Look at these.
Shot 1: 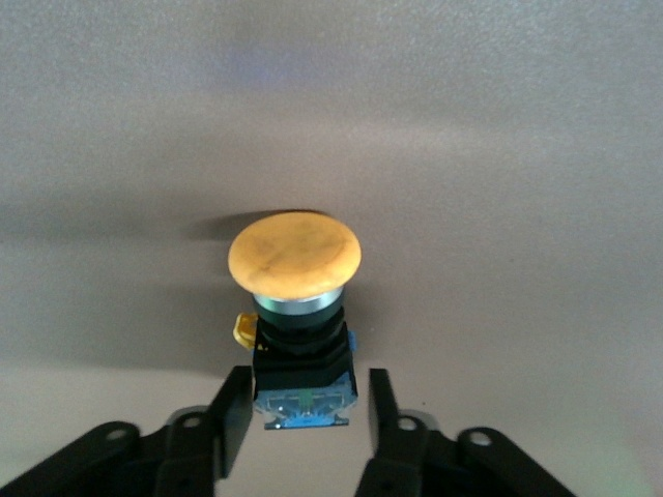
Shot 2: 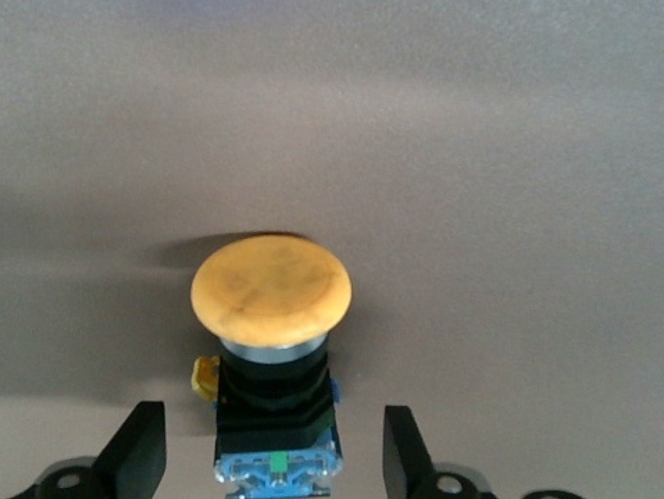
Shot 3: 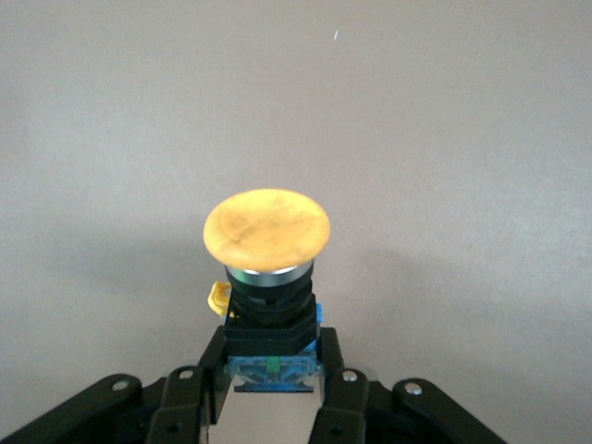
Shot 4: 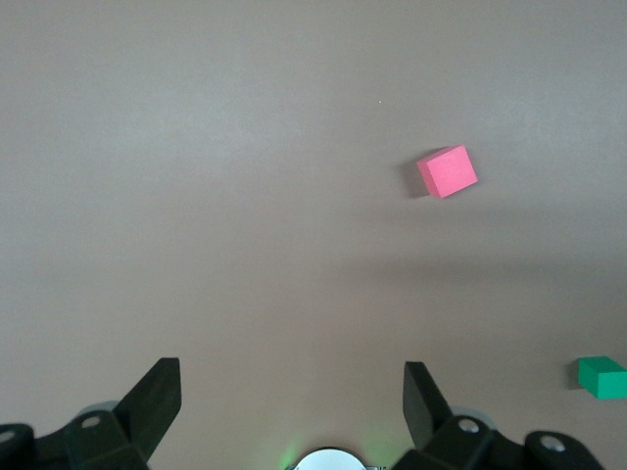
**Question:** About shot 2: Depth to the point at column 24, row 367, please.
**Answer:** Depth: 0.158 meters.

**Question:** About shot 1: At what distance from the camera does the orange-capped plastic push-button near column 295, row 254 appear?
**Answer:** I'd say 0.110 meters.

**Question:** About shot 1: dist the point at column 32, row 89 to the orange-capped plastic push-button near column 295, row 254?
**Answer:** The distance is about 0.083 meters.

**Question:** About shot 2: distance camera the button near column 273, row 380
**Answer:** About 0.133 meters from the camera.

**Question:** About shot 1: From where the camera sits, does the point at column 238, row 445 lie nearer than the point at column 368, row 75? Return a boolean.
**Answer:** false

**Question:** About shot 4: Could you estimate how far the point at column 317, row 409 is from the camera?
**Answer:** It's roughly 0.710 meters from the lens.

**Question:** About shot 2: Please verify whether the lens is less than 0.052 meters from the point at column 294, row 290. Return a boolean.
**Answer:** false

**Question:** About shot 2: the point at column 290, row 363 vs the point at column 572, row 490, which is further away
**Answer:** Farther: the point at column 572, row 490

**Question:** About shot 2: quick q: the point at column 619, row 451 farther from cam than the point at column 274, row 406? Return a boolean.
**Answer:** true

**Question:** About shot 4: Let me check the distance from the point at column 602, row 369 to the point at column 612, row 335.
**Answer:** 0.067 meters or so.

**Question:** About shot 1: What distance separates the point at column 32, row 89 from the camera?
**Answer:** I'd say 0.107 meters.

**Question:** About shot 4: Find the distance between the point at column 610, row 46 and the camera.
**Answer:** The point at column 610, row 46 sits about 0.574 meters away.

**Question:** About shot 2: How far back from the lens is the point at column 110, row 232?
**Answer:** That's 0.138 meters.

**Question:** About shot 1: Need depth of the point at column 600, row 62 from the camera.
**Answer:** Close to 0.112 meters.

